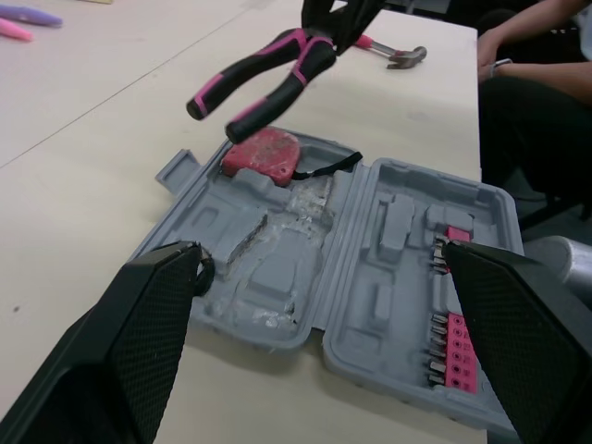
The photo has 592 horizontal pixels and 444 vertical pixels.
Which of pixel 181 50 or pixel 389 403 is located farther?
pixel 181 50

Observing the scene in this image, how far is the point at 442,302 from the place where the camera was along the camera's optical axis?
0.225m

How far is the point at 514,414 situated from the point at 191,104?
221 millimetres

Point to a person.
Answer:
(546, 55)

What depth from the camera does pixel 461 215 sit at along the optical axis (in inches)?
11.00

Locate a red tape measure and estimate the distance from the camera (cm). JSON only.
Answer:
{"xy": [266, 154], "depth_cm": 30.9}

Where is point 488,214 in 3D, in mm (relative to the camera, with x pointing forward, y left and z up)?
(300, -162, 6)

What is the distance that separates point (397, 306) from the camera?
0.230 metres

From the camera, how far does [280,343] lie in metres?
0.193

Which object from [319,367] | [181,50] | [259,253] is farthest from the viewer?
[181,50]

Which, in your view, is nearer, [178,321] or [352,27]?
[178,321]

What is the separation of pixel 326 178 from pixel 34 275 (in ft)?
0.735

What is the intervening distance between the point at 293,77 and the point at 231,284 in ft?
0.450

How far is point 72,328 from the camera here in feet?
0.202

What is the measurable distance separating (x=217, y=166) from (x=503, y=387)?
0.265 metres

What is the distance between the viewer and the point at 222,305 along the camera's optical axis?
219 millimetres

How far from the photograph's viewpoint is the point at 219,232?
0.849 feet

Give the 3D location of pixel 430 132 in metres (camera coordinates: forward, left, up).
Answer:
(0.404, -0.153, 0.099)

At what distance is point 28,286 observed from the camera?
0.228 meters
